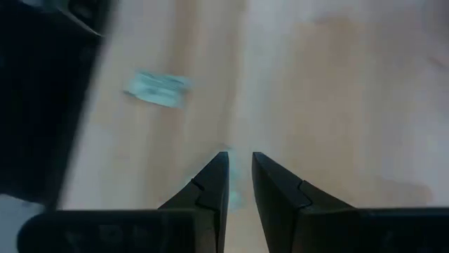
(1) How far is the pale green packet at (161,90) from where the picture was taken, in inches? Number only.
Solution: 7.7
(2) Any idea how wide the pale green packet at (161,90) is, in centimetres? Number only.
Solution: 2.5
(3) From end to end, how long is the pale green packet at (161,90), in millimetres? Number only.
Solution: 50
